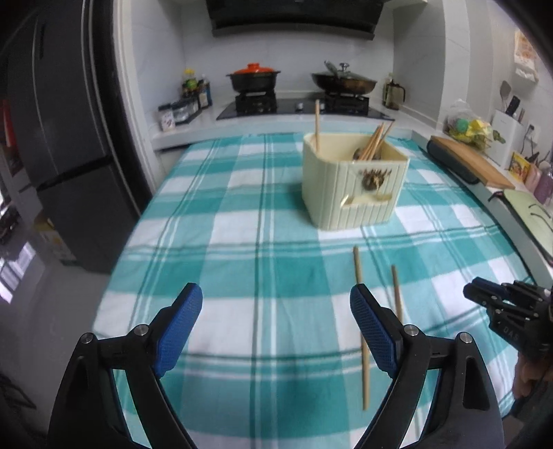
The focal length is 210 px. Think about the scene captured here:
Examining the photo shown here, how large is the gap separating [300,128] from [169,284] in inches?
24.42

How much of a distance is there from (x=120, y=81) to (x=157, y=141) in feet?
0.927

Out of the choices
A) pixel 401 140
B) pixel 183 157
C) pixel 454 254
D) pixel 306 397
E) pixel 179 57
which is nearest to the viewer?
pixel 306 397

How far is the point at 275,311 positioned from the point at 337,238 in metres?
0.154

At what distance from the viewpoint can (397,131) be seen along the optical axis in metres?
0.658

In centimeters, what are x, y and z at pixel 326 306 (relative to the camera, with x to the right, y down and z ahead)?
(6.3, 9.4, 24.3)

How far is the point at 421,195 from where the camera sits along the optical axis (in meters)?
0.407

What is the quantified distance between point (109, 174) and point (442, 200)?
3.648ft

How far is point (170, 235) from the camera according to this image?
1.124 ft

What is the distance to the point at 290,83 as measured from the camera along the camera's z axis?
1.008 m

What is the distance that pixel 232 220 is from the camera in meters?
0.367

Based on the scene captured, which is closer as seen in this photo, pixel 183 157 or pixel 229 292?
pixel 229 292

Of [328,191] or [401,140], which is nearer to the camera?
[328,191]

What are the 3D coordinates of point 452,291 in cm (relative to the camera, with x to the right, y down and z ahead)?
(27.0, 9.6, 23.0)

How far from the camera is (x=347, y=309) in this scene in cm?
23.7

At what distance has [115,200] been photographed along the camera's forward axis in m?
0.735

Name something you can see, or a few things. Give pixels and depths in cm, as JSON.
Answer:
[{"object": "checked cloth", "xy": [241, 242], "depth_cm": 32.7}]

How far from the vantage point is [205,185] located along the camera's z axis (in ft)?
1.512
